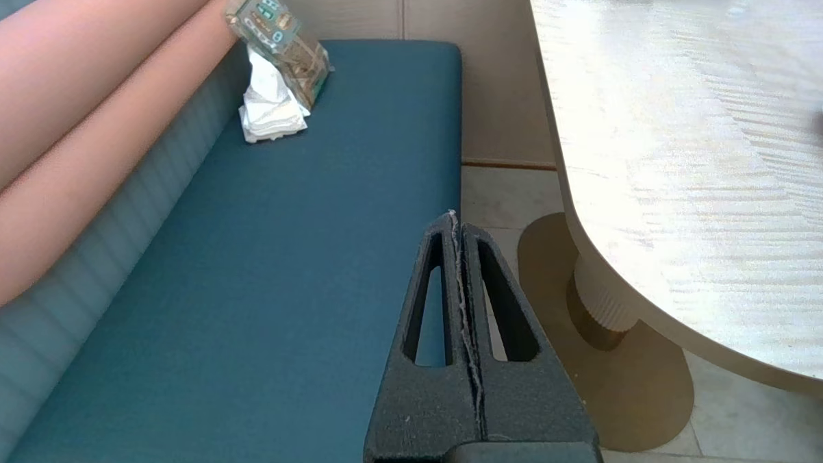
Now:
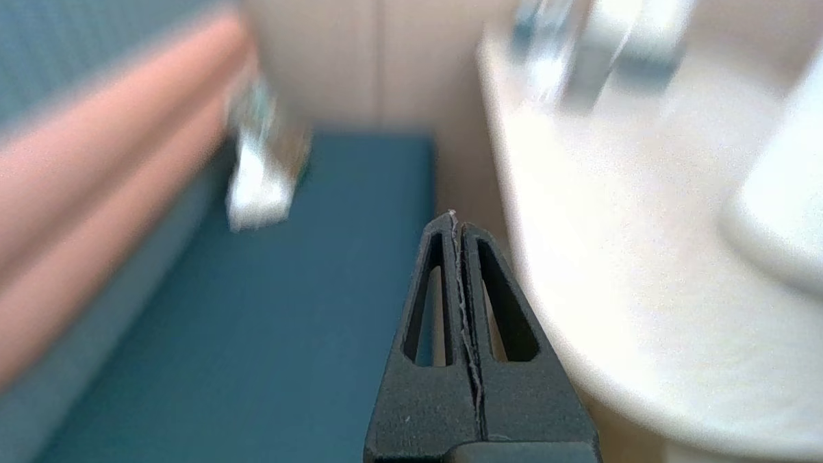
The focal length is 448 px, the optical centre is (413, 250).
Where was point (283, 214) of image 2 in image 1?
[302, 125]
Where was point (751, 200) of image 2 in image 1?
out of view
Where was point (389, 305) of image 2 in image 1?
[415, 223]
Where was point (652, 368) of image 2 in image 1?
[728, 281]
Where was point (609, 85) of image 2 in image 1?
out of view
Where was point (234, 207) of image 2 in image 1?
[248, 117]
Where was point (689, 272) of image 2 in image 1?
[773, 176]
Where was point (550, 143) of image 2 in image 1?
[603, 33]
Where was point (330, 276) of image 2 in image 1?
[352, 192]
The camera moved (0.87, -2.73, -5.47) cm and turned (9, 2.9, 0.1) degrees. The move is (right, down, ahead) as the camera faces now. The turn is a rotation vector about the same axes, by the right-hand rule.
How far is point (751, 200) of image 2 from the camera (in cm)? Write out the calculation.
In image 1: out of view, so can't triangulate
Depth by eye ≈ 49.3 cm
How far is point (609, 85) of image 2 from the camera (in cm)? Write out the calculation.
In image 1: out of view, so can't triangulate
Depth by eye ≈ 97.4 cm
